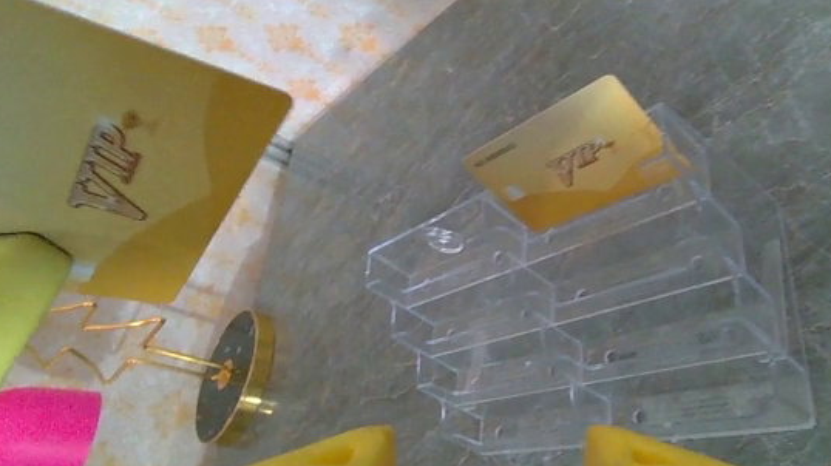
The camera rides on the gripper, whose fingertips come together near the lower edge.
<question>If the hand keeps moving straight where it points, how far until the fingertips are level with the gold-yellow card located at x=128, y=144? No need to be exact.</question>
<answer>Approx. 2 in</answer>
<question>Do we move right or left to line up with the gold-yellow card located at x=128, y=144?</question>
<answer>Left</answer>
